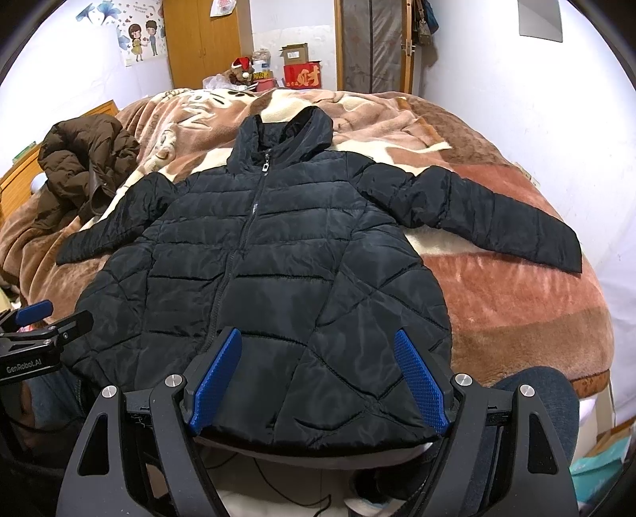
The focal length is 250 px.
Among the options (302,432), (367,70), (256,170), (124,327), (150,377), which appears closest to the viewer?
(302,432)

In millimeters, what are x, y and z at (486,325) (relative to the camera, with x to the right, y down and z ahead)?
(212, 73, 245)

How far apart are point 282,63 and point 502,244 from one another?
2.88 m

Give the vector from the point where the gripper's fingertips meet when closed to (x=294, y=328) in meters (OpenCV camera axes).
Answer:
(-0.023, 0.026, 0.112)

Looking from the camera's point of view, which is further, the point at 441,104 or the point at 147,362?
the point at 441,104

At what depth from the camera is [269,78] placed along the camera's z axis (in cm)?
203.5

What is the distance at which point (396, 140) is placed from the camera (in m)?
0.64

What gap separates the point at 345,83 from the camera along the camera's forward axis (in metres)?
2.40

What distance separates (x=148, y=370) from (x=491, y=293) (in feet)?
1.48

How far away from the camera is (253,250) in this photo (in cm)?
32.4

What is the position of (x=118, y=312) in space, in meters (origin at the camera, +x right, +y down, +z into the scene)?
(-0.272, 0.063, 0.249)

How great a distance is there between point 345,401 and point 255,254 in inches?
8.48

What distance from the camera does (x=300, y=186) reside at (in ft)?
1.44

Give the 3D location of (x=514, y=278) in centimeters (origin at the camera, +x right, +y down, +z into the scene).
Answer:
(29.7, 1.8, 27.9)

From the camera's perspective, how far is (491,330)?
0.24 metres

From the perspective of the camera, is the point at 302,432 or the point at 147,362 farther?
the point at 147,362

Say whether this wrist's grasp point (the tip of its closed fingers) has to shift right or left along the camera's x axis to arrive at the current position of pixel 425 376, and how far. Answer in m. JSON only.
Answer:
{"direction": "right", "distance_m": 0.039}

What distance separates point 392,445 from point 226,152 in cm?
75.5

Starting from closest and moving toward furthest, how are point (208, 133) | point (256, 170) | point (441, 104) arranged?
point (256, 170) → point (208, 133) → point (441, 104)

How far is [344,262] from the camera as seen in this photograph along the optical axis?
299 millimetres

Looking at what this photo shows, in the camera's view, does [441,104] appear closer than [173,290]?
No

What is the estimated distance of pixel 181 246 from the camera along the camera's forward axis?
34.7 centimetres

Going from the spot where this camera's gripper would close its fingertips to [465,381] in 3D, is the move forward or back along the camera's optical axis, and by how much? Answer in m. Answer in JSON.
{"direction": "back", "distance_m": 0.060}

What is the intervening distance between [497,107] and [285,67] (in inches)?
84.20

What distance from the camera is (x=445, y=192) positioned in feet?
1.15

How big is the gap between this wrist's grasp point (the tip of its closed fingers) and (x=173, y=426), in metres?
0.09

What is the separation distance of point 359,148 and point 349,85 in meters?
2.69
